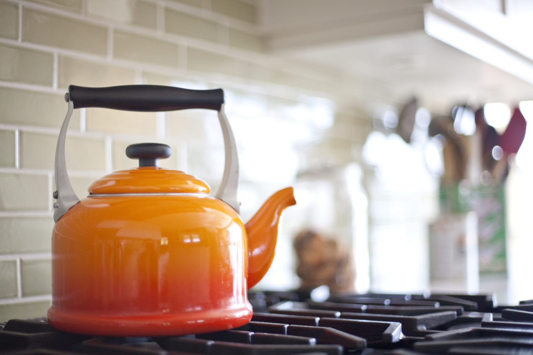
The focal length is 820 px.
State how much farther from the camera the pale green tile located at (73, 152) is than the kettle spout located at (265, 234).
5.4 in.
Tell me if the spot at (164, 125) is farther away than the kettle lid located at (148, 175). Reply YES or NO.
YES.
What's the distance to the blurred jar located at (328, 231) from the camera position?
51.7 in.
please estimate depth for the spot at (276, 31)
49.5 in.
